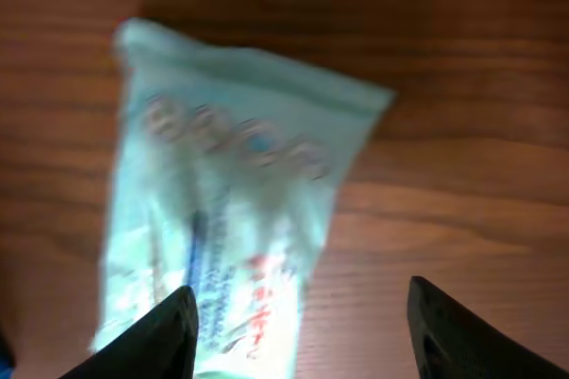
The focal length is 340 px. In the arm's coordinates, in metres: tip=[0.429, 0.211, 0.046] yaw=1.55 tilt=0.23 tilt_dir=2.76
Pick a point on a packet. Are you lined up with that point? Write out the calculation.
Packet: pixel (247, 122)
Spot straight below the gripper: (284, 243)
Offset right in the picture ≈ -0.015 m
Offset up in the picture ≈ 0.051 m
Picture right, in the arm's axes = (cos(yaw), sin(yaw)) = (cos(1.55), sin(1.55)) = (0.021, 1.000)
Picture up, in the arm's axes = (-sin(yaw), cos(yaw)) = (-1.000, 0.021)
Move = offset right × picture right + offset up × picture up = -0.015 × (0.021, 1.000) + 0.051 × (-1.000, 0.021) = (-0.051, -0.014) m
Goal = tip + move = (0.429, 0.211) + (-0.051, -0.014) = (0.378, 0.197) m
Length of the move = √((-0.051)² + (-0.014)²) = 0.053 m
Lined up (within 0.02 m)? 0.053 ≥ 0.02, so no
